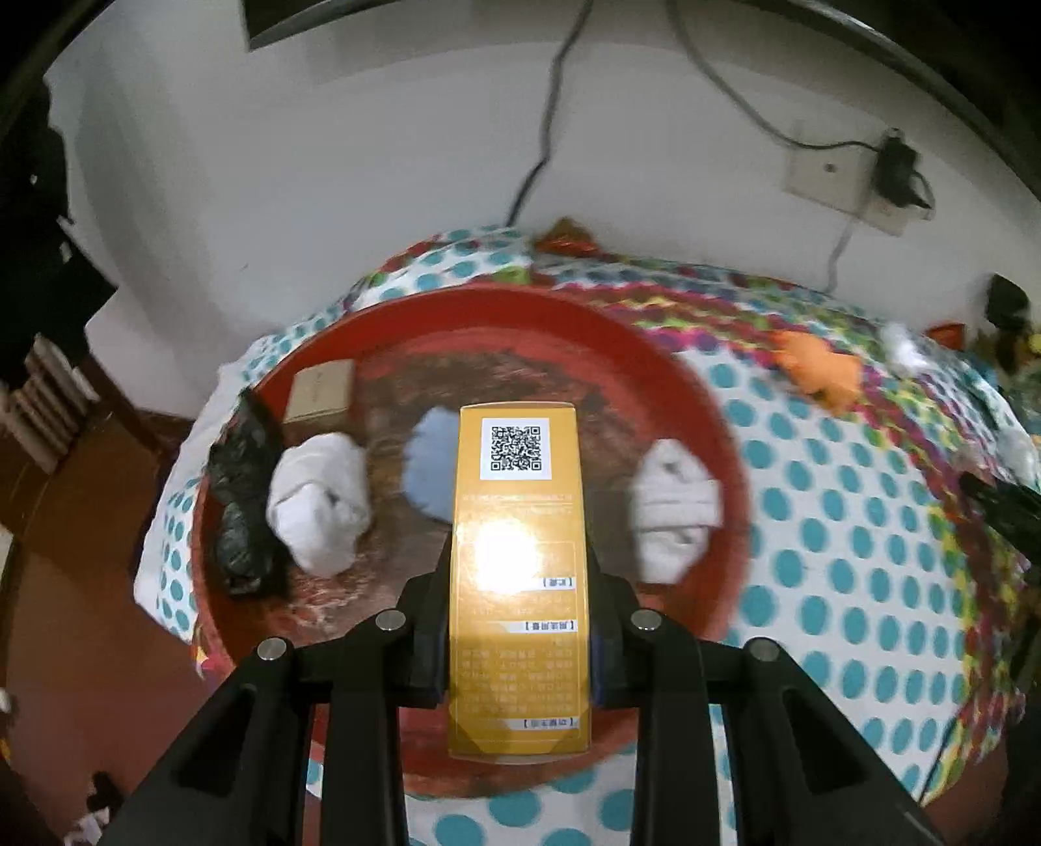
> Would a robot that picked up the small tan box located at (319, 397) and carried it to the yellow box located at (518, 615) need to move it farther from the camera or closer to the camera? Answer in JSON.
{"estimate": "closer"}
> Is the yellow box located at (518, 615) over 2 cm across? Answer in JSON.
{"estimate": true}
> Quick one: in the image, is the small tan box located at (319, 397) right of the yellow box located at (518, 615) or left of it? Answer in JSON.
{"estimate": "left"}
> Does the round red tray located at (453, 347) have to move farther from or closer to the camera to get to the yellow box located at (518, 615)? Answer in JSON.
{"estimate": "closer"}
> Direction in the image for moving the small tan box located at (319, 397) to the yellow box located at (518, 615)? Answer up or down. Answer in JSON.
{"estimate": "down"}
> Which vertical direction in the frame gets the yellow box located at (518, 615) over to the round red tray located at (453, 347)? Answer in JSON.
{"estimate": "up"}
